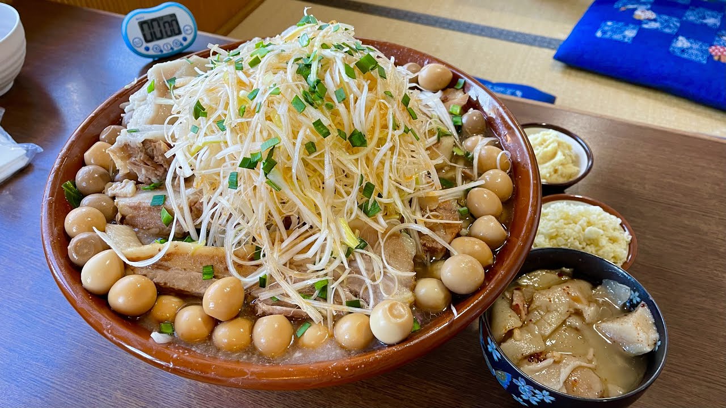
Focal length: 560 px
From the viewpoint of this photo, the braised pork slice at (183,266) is 409 mm away.
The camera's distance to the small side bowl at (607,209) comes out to 527 mm.
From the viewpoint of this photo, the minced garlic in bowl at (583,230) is 506 mm away.
